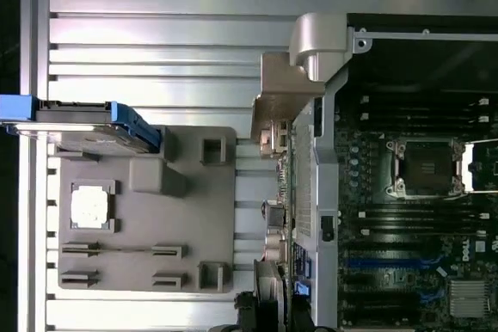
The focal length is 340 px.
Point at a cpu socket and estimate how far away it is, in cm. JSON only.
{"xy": [425, 171], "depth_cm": 41.2}
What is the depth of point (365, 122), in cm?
41.0
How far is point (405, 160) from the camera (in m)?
0.411
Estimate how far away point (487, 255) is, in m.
0.413
